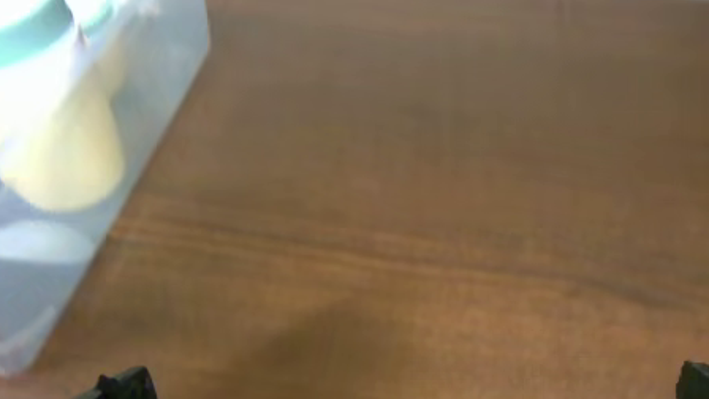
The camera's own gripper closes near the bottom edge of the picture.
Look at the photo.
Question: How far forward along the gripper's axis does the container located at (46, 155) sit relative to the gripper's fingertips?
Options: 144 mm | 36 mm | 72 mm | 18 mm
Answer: 144 mm

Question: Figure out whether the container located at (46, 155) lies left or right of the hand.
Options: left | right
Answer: left

